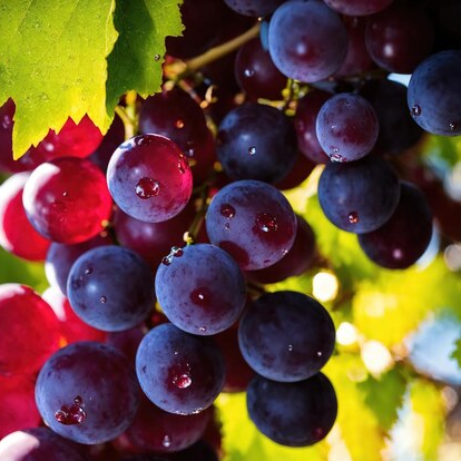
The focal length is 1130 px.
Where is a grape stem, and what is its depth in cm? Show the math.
Location: (209, 55)
Endpoints: (166, 76), (258, 31)
Size in the image = √((258 − 166)² + (76 − 31)²) = 102 px
Actual size ≈ 2.2 cm
Depth = focal length × actual size ÷ size in the image = 1130 × 2.2 ÷ 102 = 24.4 cm
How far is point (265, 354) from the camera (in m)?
0.218
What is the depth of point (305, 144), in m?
0.230
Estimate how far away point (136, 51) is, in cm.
21.1
